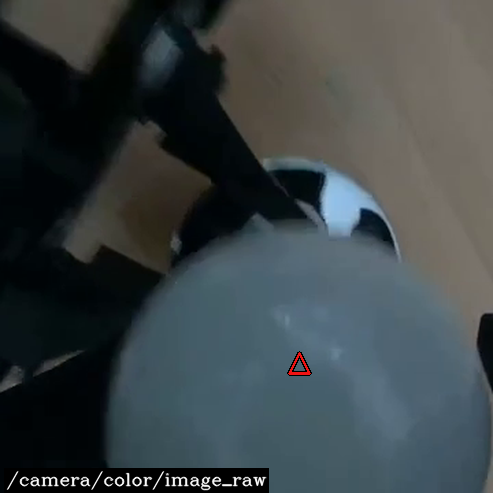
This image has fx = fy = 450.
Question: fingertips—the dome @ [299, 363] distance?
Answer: about 4.5 centimeters

